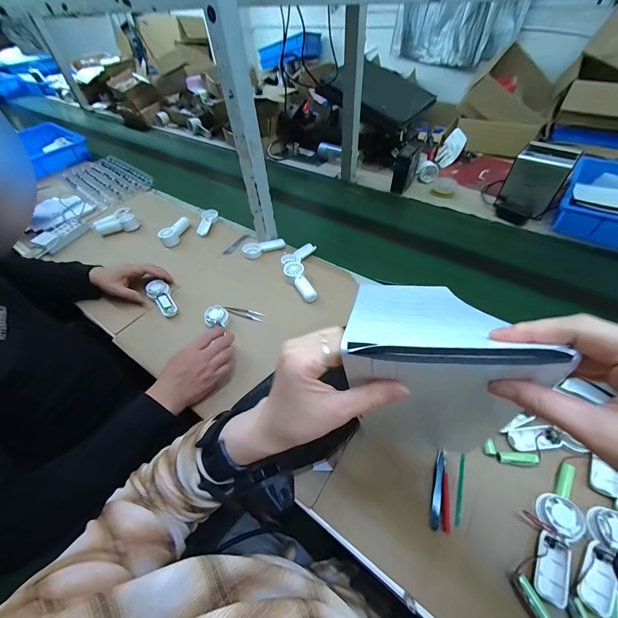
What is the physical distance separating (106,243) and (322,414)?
0.948 m

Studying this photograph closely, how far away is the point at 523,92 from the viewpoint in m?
1.894

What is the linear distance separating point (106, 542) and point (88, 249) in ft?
2.830

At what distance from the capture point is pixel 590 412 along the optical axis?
0.146 meters

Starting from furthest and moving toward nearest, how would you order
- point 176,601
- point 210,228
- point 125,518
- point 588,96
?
point 588,96 → point 210,228 → point 125,518 → point 176,601

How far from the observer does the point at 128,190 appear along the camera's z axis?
1002 mm

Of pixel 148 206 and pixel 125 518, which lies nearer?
pixel 125 518

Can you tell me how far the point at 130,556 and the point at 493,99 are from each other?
8.927 ft

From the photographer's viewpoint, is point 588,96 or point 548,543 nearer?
point 548,543

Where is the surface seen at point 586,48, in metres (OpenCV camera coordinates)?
(1.717, -1.608, 1.735)

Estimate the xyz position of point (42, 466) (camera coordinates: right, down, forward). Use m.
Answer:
(-0.368, 0.217, 0.387)

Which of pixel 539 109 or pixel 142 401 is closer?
pixel 142 401

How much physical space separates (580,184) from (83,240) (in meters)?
1.504

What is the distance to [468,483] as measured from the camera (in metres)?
0.394

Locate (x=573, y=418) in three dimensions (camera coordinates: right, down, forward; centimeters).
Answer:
(14.1, 5.9, 15.0)

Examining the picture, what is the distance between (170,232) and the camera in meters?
0.765

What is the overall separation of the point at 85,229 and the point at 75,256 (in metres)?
0.090

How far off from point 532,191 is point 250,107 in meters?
0.736

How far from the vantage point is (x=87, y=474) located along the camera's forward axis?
489mm

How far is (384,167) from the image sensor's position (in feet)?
3.382

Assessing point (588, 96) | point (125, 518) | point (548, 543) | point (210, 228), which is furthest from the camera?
point (588, 96)

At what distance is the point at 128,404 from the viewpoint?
489mm

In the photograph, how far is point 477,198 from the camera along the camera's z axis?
2.828 feet
